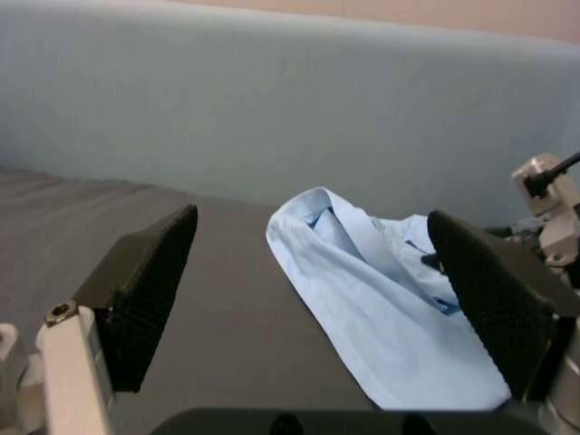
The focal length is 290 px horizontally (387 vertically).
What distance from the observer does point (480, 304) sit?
96 millimetres

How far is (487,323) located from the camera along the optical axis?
0.094 m

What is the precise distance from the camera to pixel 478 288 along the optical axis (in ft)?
0.319

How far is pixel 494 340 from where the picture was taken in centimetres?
9.1

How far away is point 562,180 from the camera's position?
30.2 centimetres

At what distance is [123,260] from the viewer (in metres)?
0.088

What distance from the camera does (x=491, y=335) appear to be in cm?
9.2
